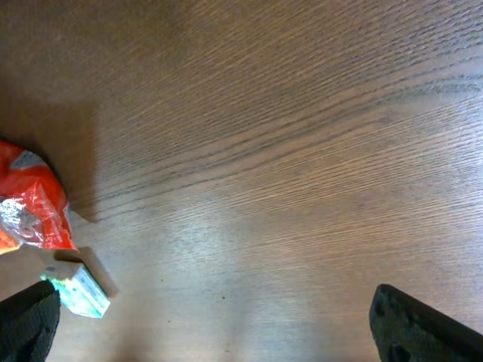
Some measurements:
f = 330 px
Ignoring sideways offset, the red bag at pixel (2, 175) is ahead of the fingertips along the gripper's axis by one hundred sixty-four millimetres.
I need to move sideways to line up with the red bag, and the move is one hundred sixty-nine millimetres left.
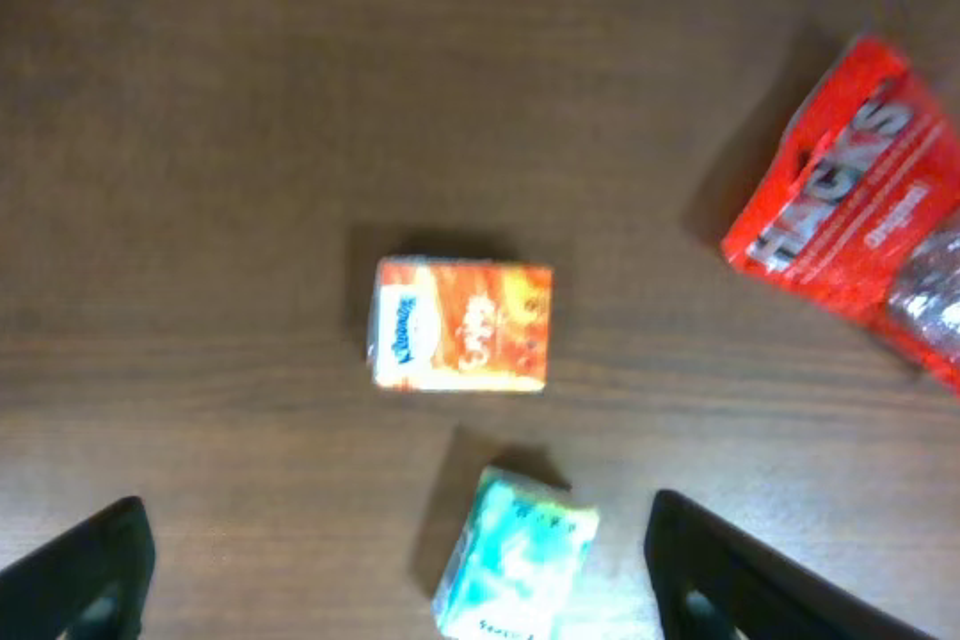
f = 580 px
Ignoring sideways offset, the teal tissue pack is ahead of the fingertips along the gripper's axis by one hundred eleven millimetres.
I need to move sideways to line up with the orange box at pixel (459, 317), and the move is twenty-five millimetres right.
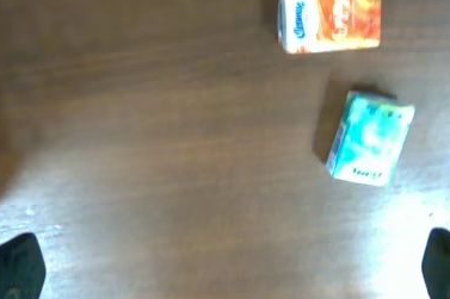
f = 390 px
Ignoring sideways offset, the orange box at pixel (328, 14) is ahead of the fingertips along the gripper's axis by two hundred twenty-nine millimetres.
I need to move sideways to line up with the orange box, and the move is seventy-one millimetres right.
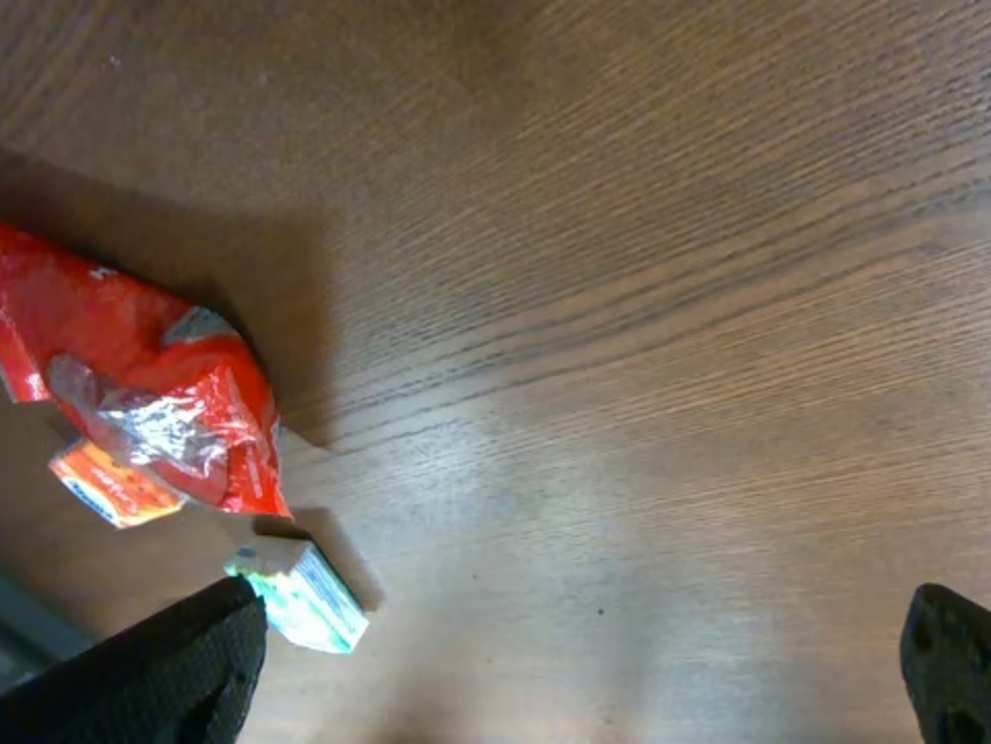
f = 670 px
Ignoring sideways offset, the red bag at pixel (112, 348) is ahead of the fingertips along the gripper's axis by one hundred sixty-six millimetres.
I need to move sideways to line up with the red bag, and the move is one hundred eighty-three millimetres left.
